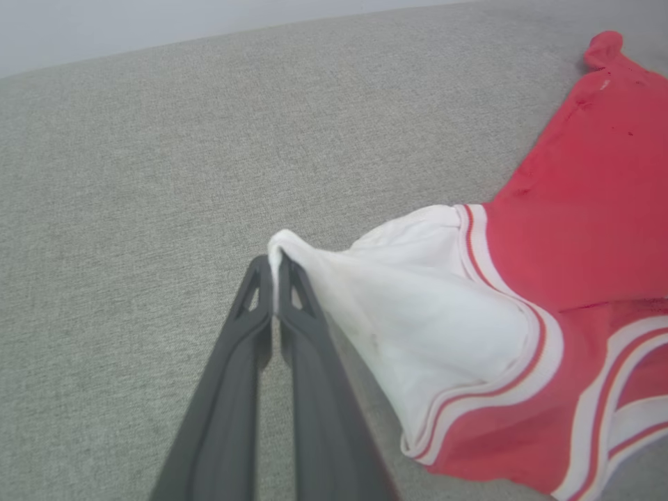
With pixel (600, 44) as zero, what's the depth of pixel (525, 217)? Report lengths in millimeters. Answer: -122mm.
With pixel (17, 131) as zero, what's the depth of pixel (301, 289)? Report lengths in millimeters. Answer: -156mm.
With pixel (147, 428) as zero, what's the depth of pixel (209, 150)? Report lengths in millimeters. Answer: 87mm.
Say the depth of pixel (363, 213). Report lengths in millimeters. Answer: 217mm.
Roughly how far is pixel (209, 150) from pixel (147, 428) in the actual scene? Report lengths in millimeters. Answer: 179mm.
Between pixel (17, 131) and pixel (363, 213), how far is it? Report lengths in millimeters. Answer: 297mm.
